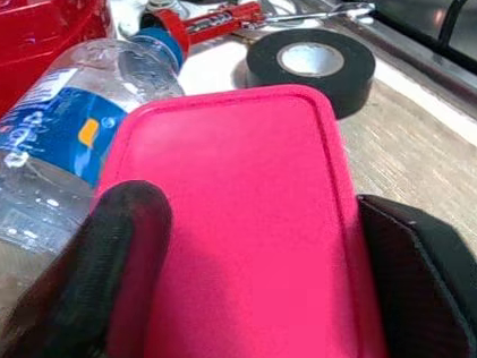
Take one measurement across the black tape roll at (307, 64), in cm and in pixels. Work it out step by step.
Real size ≈ 7.4 cm
Edge pixels: (253, 45), (369, 86)
Apparent size = √((369 - 253)² + (86 - 45)²) = 123 px
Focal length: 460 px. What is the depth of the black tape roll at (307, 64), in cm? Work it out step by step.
Depth = focal length · real size / apparent size = 460 · 7.4 / 123 = 27.7 cm
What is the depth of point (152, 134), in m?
0.143
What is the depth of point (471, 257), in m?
0.070
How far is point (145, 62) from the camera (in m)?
0.192
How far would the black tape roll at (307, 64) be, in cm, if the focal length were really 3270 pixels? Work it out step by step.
Depth = focal length · real size / apparent size = 3270 · 7.4 / 123 = 196.7 cm
